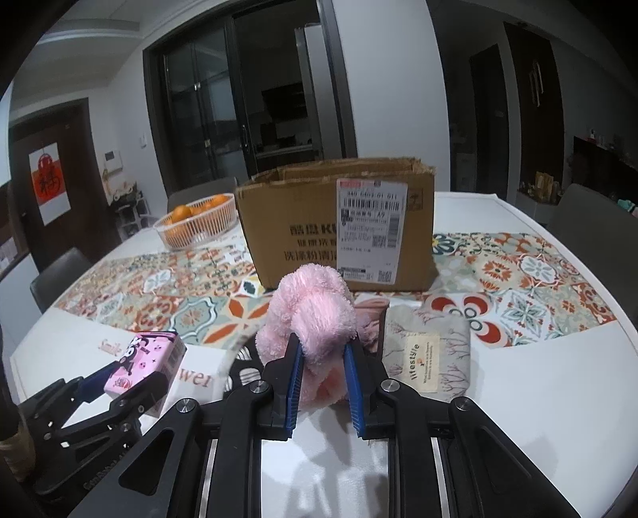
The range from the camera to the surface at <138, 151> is 1.5 m.
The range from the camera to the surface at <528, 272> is 0.3 m.
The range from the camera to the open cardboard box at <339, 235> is 0.3 m.
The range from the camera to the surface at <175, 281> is 0.4 m.
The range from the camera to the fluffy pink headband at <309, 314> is 0.1 m.
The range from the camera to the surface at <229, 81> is 1.3 m.
